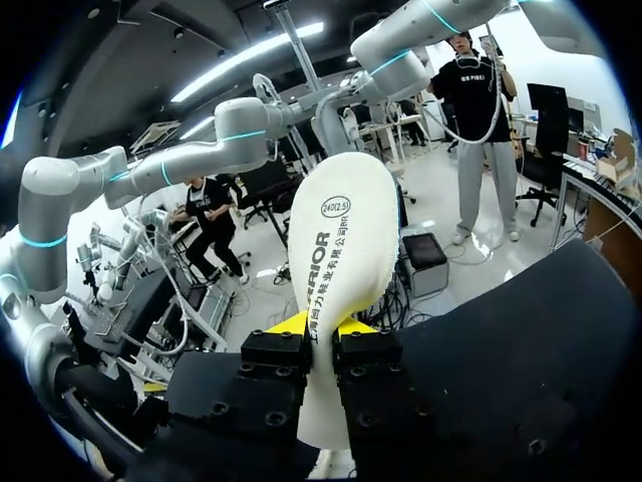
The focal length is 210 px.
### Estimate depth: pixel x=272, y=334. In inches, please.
Around 3.3 inches

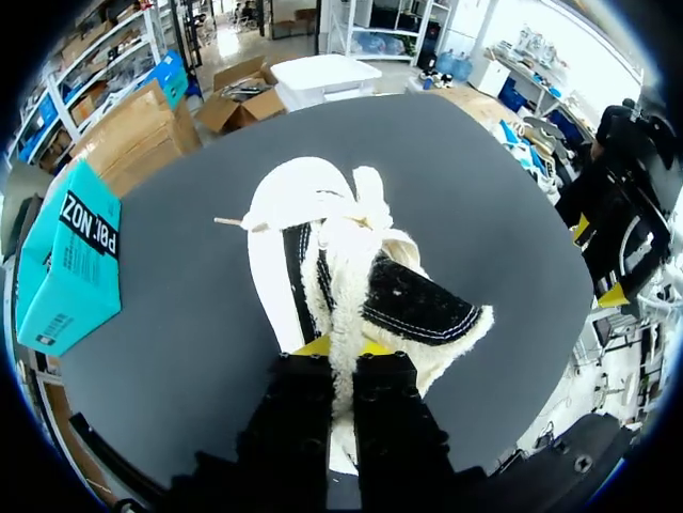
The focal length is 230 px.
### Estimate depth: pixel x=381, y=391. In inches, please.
Around 2.7 inches

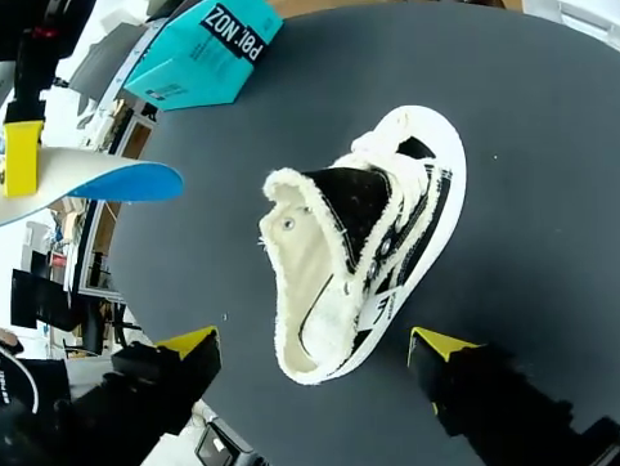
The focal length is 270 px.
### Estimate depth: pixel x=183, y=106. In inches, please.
Around 20.7 inches

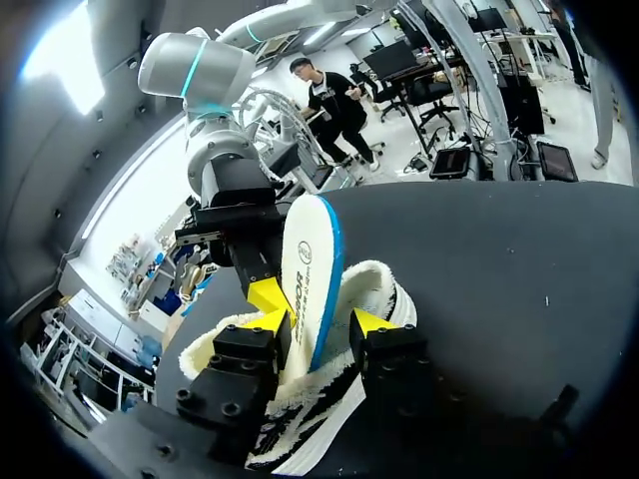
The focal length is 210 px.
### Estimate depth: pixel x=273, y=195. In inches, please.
Around 7.8 inches

